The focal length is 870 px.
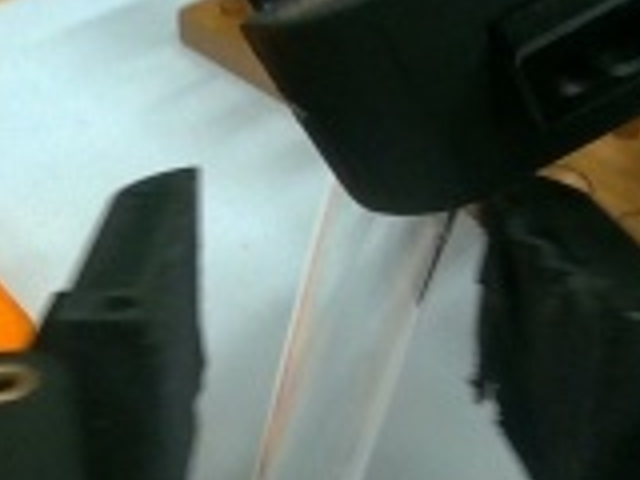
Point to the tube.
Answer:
(346,394)

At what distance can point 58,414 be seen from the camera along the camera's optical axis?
65 millimetres

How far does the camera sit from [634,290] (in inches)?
2.83

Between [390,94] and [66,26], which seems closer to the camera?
[390,94]

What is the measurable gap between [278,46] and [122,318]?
27 millimetres

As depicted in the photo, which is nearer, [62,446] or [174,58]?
[62,446]

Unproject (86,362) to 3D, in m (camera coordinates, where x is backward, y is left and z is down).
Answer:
(-0.074, 0.020, 0.011)

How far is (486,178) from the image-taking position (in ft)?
0.271

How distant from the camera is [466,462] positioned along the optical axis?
0.217 meters

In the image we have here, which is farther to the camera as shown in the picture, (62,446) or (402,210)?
(402,210)

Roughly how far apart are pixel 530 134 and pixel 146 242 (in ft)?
0.126

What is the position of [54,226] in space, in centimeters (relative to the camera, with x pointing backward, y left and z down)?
(-27.0, 8.4, -0.4)

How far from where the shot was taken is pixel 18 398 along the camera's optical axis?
66mm

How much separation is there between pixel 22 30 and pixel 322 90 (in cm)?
31.1

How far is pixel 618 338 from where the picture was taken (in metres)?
0.069

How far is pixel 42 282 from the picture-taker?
25.2 centimetres

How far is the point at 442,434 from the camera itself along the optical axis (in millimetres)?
223
